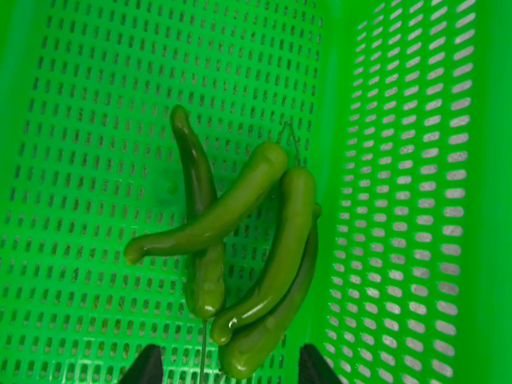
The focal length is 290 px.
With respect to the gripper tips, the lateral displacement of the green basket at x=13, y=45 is twelve centimetres left.
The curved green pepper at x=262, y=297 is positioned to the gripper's right.
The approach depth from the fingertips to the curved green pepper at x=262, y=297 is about five centimetres.
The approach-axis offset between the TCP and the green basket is eleven centimetres.
